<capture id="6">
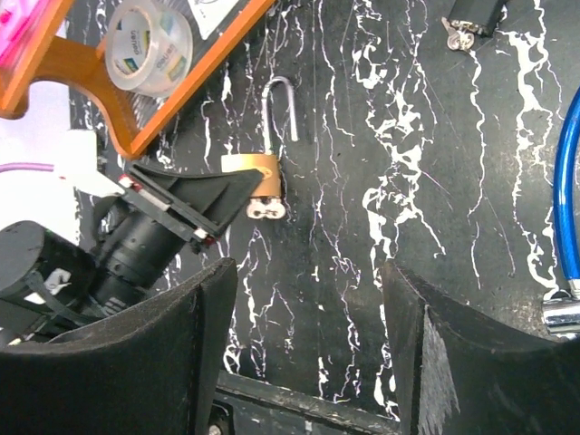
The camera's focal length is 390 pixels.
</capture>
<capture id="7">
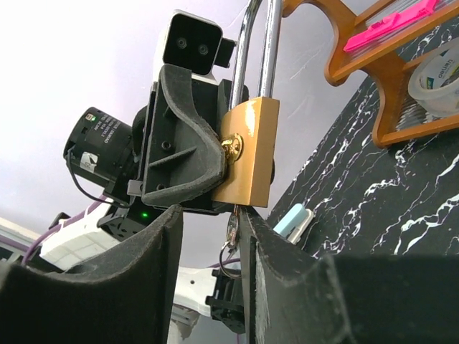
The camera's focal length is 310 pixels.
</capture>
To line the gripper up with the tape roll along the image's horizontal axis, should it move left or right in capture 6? left
